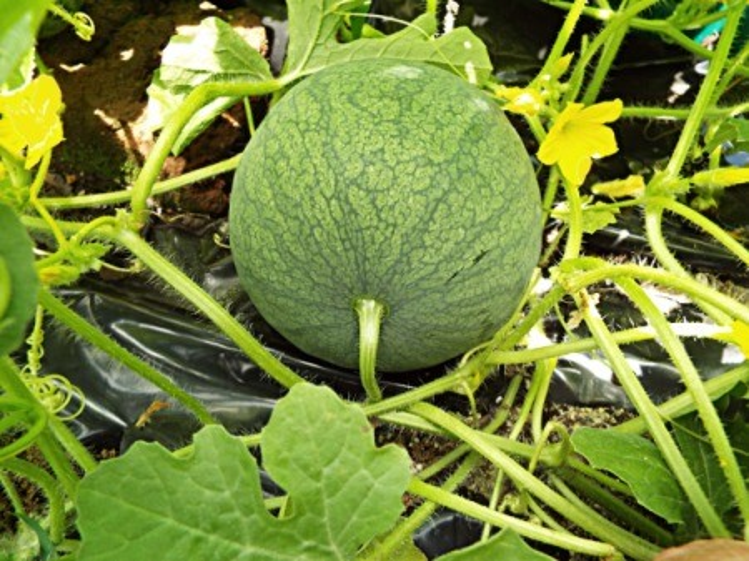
d(the vine stem at x=540, y=486, the round green melon at x=386, y=213): 162 mm.
camera depth of the vine stem at x=540, y=486: 704 mm.
the melon stem at x=370, y=345 depth from viewpoint: 711 mm.
depth at the point at x=97, y=292: 859 mm.
farther target (the point at x=153, y=318, the hairy stem at x=651, y=418): The point at x=153, y=318.
the round green melon at x=386, y=213 distance from viewpoint: 702 mm.
camera range to the point at x=588, y=362: 846 mm.
the point at x=428, y=352 depth (from camera): 766 mm.
